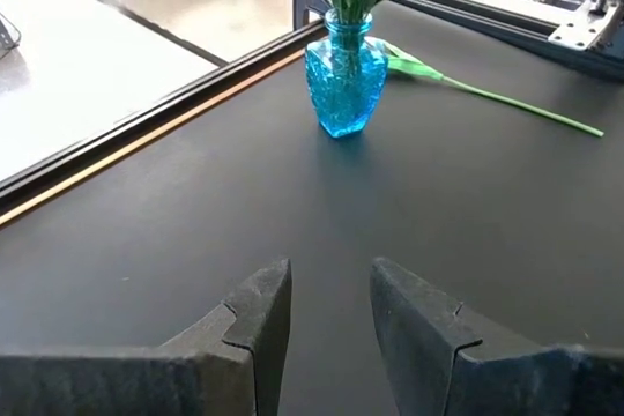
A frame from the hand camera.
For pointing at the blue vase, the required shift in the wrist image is up.
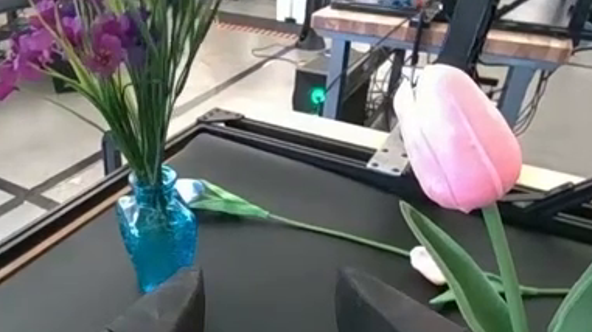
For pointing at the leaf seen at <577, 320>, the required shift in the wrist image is down.
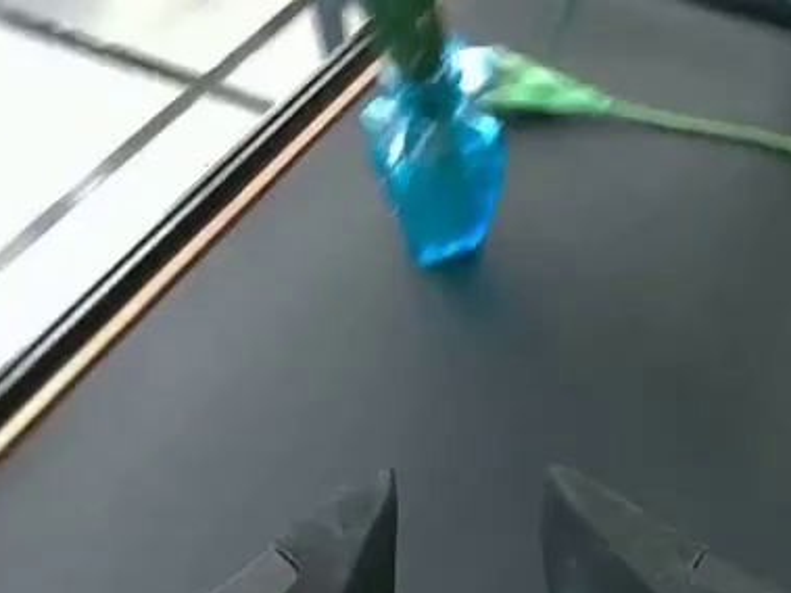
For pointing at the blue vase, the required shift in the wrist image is up.
